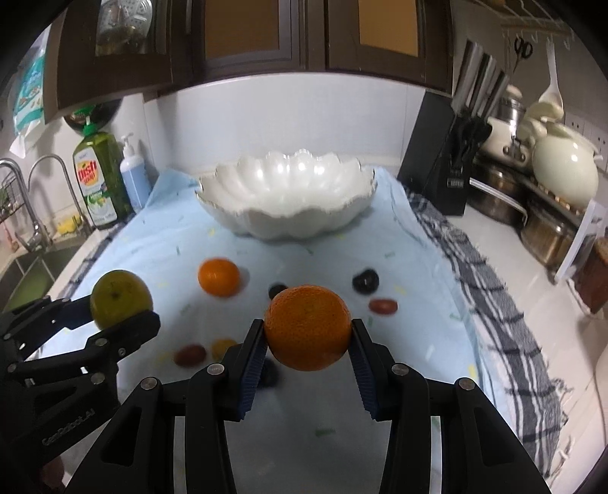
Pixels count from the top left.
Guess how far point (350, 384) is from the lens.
Relative to the camera, point (350, 384) sits at a depth of 166 mm.
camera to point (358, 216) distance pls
The estimated depth of point (358, 216) from the camera is 363 mm.
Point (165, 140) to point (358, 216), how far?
Taking depth into account, point (165, 140) and point (358, 216) are 446 mm apart.
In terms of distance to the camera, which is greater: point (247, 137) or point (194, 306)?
Depth comparison of point (247, 137) and point (194, 306): the farther is point (247, 137).
